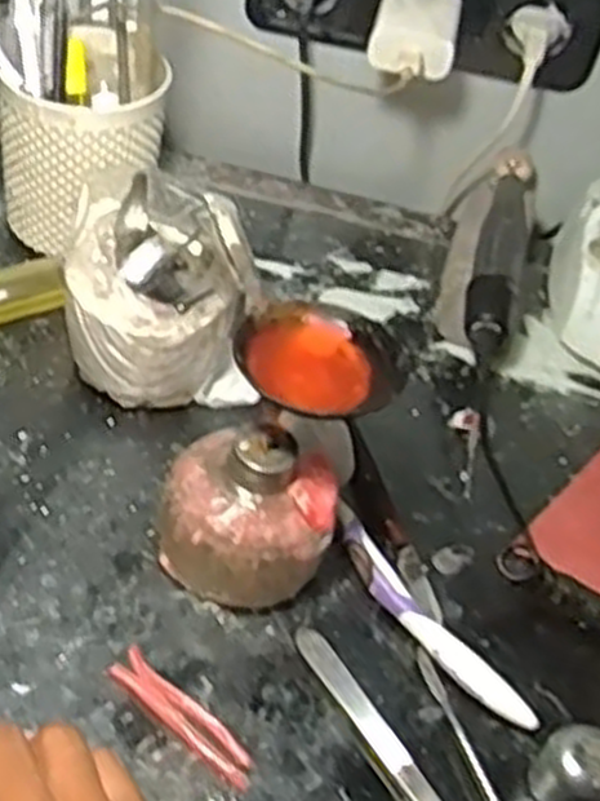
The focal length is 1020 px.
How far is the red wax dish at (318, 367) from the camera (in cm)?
43.3
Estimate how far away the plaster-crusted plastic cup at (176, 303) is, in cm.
53.5
